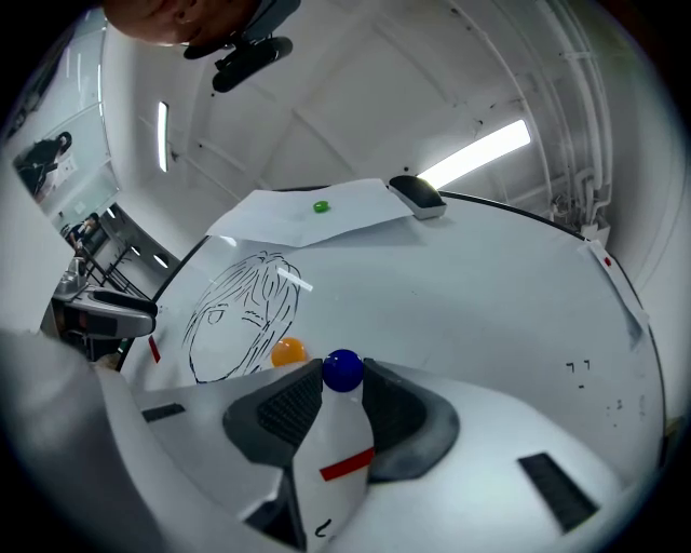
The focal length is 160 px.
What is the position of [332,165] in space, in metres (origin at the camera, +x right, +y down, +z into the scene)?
(-0.174, -1.494, 1.935)

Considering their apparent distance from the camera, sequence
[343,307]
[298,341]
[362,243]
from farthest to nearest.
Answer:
[362,243] → [343,307] → [298,341]

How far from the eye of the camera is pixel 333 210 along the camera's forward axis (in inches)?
10.54

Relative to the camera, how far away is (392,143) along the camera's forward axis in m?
1.55

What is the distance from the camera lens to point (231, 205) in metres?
2.48

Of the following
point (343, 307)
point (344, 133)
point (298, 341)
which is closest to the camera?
point (298, 341)

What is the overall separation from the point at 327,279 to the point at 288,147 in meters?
2.49

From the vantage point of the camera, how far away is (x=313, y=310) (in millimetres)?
157

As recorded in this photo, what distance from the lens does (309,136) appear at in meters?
1.65

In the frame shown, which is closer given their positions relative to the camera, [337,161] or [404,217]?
[404,217]

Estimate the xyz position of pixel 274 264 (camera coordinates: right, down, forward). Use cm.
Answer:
(-9.3, -1.7, 20.6)

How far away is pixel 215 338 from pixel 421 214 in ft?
1.03

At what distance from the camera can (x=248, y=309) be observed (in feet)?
0.55

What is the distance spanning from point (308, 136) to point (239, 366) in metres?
2.42

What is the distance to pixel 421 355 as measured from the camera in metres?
0.12

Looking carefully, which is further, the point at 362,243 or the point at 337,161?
the point at 337,161

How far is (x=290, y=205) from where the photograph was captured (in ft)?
0.99

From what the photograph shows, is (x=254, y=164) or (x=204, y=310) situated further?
(x=254, y=164)

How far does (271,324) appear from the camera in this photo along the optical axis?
0.15m

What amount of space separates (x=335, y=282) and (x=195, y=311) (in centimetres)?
19.4

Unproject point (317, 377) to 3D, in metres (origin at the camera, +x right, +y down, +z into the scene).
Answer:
(-0.018, 0.066, 0.097)

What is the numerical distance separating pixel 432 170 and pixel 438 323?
1.56 meters

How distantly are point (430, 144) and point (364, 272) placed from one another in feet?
7.20
